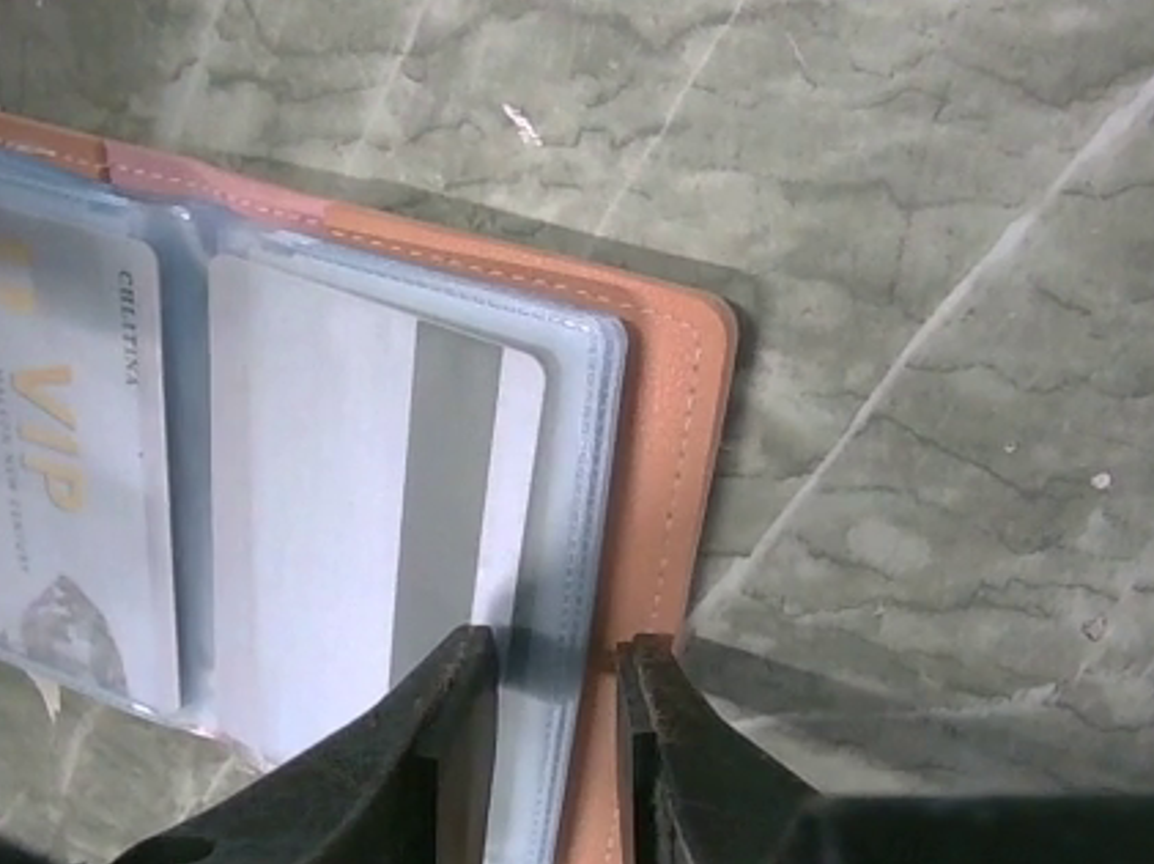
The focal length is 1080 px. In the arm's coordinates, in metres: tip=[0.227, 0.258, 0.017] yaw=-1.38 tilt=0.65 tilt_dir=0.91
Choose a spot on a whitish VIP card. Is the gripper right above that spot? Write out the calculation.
Whitish VIP card: pixel (17, 325)
Where the gripper would land: (573, 643)
Gap right in the image ≈ -0.094 m
Gap up in the image ≈ 0.036 m
Image right, in the arm's axes = (cos(yaw), sin(yaw)) = (cos(-1.38), sin(-1.38)) = (0.190, -0.982)
Image up, in the arm's axes = (-sin(yaw), cos(yaw)) = (0.982, 0.190)
Move = gap right · image right + gap up · image up = -0.094 · (0.190, -0.982) + 0.036 · (0.982, 0.190) = (0.017, 0.099) m
New position = tip + move = (0.227, 0.258) + (0.017, 0.099) = (0.244, 0.357) m
Distance to move = √(0.017² + 0.099²) = 0.100 m
Lined up (within 0.02 m)? 0.100 ≥ 0.02, so no
